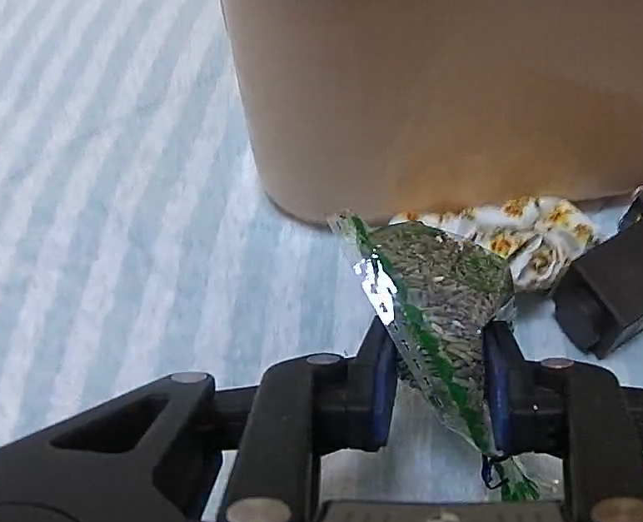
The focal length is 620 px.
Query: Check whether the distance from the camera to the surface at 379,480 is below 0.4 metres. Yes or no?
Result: yes
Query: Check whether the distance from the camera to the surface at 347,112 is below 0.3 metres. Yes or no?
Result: yes
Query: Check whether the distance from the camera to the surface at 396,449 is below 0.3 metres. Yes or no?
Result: yes
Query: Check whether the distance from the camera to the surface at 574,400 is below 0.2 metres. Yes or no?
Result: yes
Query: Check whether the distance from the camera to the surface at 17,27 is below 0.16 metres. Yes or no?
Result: no
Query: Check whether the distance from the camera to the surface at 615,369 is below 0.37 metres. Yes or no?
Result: yes
